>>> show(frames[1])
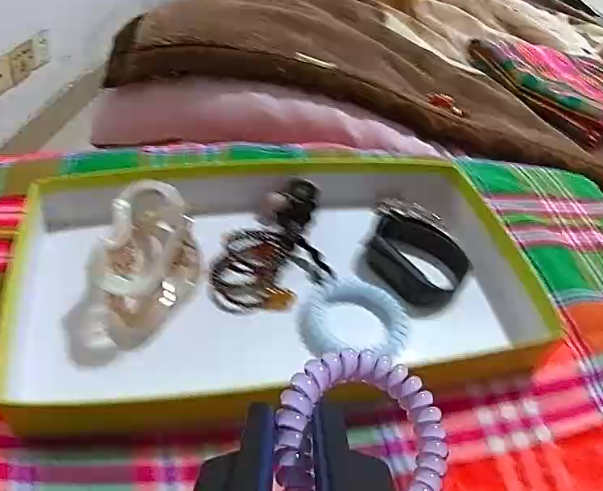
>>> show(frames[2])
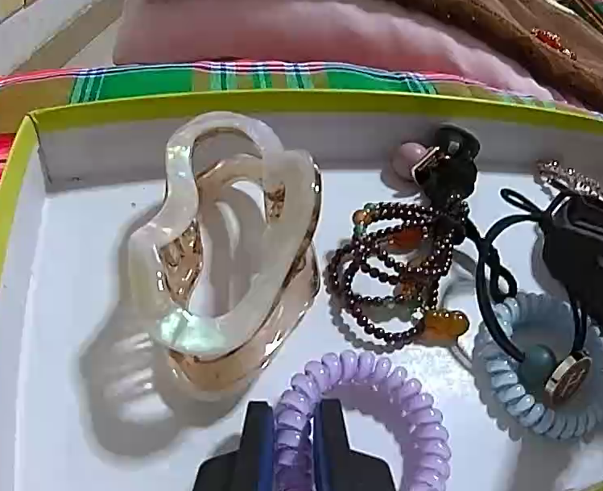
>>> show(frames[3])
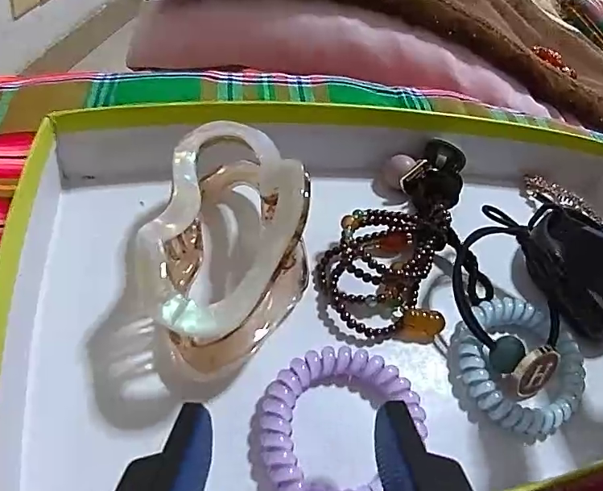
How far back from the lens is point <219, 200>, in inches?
7
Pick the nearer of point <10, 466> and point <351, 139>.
point <10, 466>
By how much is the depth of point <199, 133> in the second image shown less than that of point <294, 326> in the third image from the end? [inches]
4
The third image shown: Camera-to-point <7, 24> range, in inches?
32
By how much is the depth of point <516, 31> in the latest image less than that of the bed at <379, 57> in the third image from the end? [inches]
4
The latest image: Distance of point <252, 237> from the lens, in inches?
7
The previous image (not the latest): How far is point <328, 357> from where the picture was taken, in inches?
6
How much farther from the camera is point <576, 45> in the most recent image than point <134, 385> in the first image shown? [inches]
11
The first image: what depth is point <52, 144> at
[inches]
48
